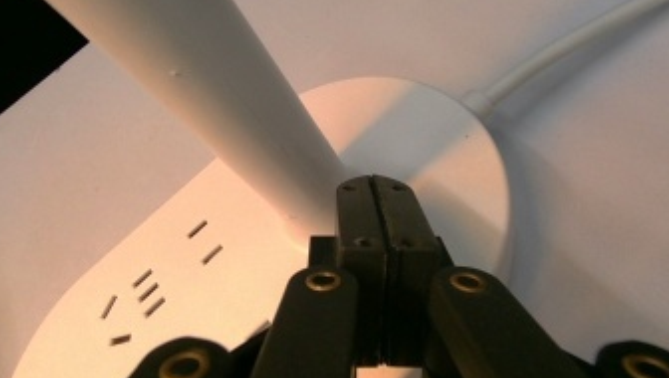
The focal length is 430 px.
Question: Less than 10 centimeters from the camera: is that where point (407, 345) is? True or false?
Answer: true

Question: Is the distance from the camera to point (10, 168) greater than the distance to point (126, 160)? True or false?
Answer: true

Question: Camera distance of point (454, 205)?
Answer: approx. 11.5 centimeters

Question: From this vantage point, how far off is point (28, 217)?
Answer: approx. 23.8 centimeters

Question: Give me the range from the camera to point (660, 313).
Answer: approx. 11.4 centimeters

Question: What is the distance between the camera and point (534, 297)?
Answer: approx. 12.6 centimeters

